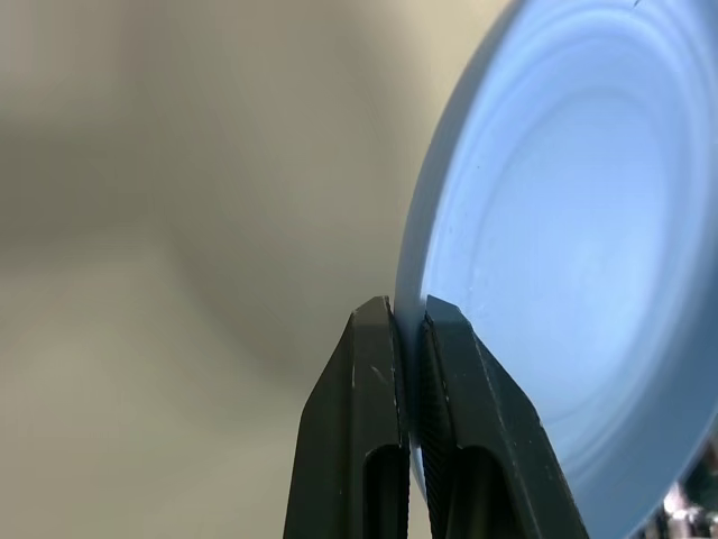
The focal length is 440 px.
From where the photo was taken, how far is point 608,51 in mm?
128

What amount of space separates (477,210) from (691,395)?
0.484 feet

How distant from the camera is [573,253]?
0.139 meters

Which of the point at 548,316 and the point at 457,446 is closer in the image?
the point at 457,446

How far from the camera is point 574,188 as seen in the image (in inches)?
5.29

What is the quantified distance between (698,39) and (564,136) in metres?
0.066

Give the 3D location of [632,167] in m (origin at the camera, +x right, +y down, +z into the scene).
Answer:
(0.094, -0.037, 0.150)

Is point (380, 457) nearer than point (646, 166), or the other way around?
point (380, 457)

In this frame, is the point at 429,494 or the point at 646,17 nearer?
the point at 429,494

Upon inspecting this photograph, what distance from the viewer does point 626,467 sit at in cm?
17.2

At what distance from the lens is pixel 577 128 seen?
13.0 centimetres

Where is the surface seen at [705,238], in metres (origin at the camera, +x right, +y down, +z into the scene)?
(0.148, -0.016, 0.187)

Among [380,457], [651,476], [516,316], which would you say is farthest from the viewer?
[651,476]

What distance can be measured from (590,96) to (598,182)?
0.027 m

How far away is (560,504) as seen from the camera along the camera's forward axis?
5.6cm

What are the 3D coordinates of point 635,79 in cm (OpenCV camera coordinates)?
(8.9, -6.3, 14.0)

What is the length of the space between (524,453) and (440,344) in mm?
22

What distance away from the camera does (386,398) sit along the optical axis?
0.066 m

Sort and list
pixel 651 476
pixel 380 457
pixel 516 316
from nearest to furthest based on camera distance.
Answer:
1. pixel 380 457
2. pixel 516 316
3. pixel 651 476

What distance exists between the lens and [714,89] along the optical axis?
15.6 centimetres

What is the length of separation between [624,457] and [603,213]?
0.327ft

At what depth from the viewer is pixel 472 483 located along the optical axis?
0.206ft

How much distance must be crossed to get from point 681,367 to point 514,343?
0.357 ft
